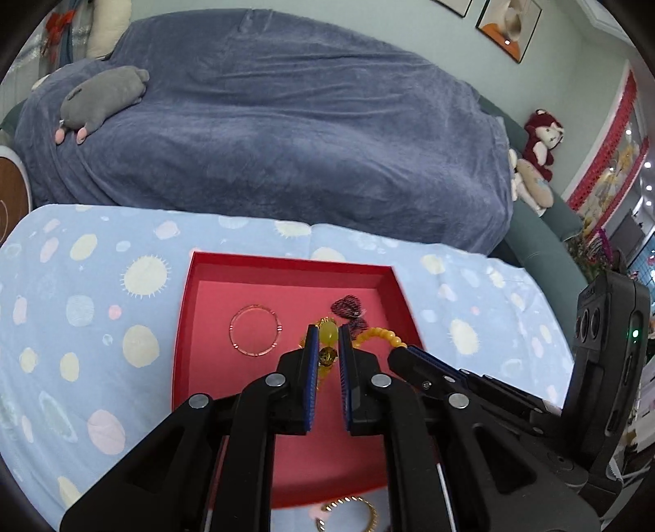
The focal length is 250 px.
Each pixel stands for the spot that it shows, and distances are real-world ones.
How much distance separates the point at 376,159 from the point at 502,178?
79.2cm

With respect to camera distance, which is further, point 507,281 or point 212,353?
point 507,281

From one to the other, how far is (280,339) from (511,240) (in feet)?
4.075

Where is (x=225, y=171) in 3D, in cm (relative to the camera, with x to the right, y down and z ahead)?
(-30.1, -27.8, 66.2)

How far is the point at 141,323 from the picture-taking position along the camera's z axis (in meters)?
0.213

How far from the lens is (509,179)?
3.430ft

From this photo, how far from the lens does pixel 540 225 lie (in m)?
1.104

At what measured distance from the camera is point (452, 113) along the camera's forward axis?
41.51 inches

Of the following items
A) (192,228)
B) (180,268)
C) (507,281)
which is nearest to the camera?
(180,268)

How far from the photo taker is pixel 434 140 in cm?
102.5

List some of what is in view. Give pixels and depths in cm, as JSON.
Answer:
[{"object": "red tray", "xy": [287, 268], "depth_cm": 28.3}]

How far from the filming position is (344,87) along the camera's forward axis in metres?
0.893

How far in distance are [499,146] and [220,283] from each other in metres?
1.466

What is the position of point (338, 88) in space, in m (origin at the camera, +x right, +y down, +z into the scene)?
(0.047, -0.765, 0.889)

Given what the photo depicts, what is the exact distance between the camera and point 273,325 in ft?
0.873

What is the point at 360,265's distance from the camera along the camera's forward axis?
0.302 meters

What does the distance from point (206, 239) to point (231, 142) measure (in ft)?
1.566

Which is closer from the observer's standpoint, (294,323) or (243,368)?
(243,368)
